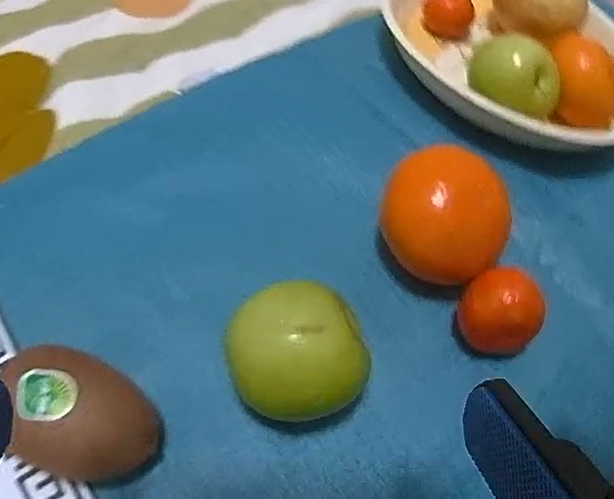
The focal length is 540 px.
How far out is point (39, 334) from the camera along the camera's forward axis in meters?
0.212

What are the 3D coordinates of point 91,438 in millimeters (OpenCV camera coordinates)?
(-71, 65, 164)

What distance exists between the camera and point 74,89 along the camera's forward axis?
1.772 ft

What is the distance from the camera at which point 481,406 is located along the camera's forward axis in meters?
0.106

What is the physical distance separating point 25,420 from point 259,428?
90mm

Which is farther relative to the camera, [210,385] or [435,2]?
[435,2]

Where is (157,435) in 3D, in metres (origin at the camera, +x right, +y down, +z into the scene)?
(-0.054, 0.070, 0.185)

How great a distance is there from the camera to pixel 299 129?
11.51 inches

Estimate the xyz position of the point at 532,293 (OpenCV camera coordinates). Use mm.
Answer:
(94, 19, 209)

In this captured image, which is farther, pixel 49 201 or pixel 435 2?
pixel 435 2

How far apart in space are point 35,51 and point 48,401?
56.1cm

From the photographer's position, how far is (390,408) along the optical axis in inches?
8.39

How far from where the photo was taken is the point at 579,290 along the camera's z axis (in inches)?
9.87

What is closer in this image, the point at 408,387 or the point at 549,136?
the point at 408,387

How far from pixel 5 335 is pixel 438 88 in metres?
0.258

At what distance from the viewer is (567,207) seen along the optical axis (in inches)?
10.98

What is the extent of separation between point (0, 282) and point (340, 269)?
161mm

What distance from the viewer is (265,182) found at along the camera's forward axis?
0.886 ft

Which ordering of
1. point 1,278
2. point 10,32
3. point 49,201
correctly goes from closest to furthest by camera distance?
point 1,278
point 49,201
point 10,32

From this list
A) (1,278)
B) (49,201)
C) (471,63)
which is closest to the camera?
(1,278)

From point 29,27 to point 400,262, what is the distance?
24.32 inches

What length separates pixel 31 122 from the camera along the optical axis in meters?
0.509

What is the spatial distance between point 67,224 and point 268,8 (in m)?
0.524
